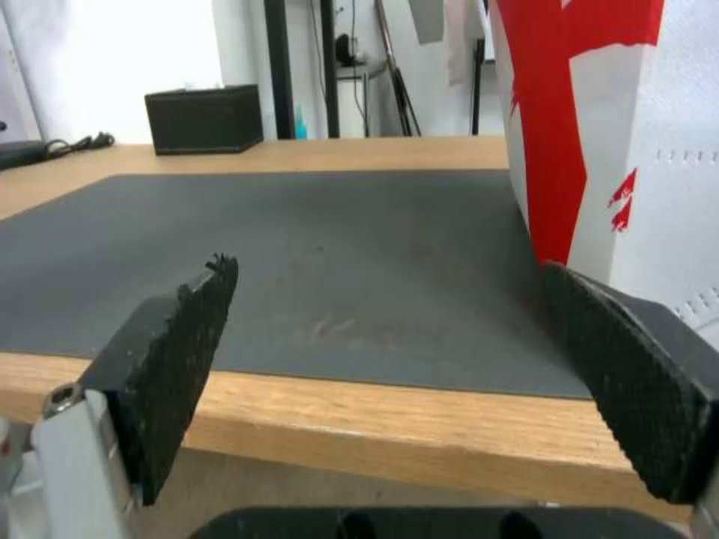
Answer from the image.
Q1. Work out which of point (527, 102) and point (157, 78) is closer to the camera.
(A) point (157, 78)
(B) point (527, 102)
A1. (B) point (527, 102)

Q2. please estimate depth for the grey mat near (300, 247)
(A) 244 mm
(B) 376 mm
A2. (B) 376 mm

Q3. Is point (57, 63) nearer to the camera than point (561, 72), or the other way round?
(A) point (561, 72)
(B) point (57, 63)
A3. (A) point (561, 72)

